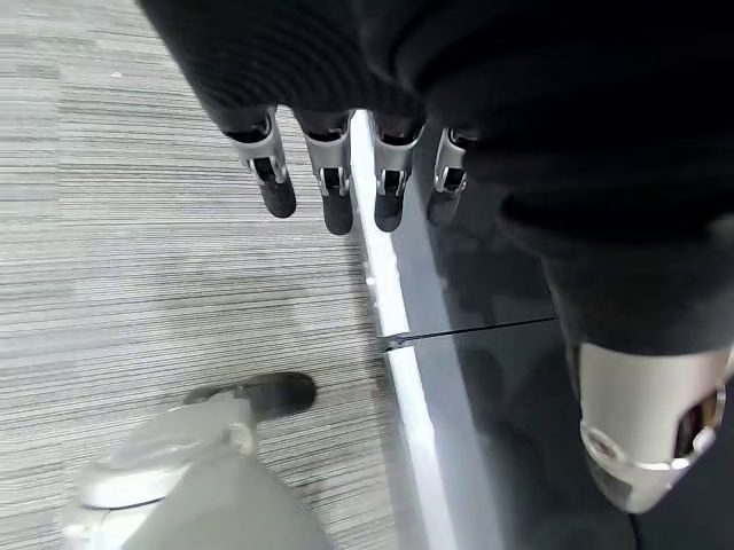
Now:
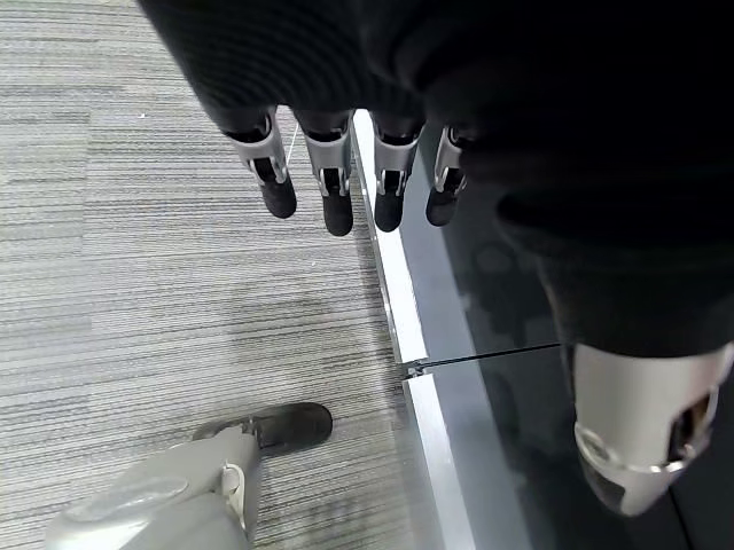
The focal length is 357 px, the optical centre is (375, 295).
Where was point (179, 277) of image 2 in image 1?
[162, 247]
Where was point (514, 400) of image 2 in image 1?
[483, 371]
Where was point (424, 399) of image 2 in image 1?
[405, 369]
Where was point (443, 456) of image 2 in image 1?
[421, 421]
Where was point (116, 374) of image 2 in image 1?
[101, 341]
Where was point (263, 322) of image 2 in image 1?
[248, 294]
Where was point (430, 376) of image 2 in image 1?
[411, 348]
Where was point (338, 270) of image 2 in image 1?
[322, 247]
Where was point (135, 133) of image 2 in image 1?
[110, 93]
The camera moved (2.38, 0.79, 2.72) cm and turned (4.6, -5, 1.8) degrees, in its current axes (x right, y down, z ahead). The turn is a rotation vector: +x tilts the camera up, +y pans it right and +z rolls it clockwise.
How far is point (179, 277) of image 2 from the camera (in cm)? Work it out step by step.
In image 1: (162, 247)
Lens distortion: small
With the camera's turn undone = (162, 247) rotated by (-4.6, 5, -1.8) degrees = (203, 283)
Disparity in x = 203 - 179 = 24 px
Pixels from centre = 203 - 375 = -172 px
Depth = (focal length * move right - pixels from centre * move ahead) / disparity = (357 * 2.38 - (-172) * 2.72) / 24 = (849.66 - (-467.84)) / 24 = 1317.5 / 24 = 54.9 cm
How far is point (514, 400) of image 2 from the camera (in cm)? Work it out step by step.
In image 1: (483, 371)
Lens distortion: small
With the camera's turn undone = (483, 371) rotated by (-4.6, 5, -1.8) degrees = (524, 400)
Disparity in x = 524 - 514 = 10 px
Pixels from centre = 524 - 375 = 149 px
Depth = (focal length * move right - pixels from centre * move ahead) / disparity = (357 * 2.38 - 149 * 2.72) / 10 = (849.66 - 405.28) / 10 = 444.38 / 10 = 44.4 cm
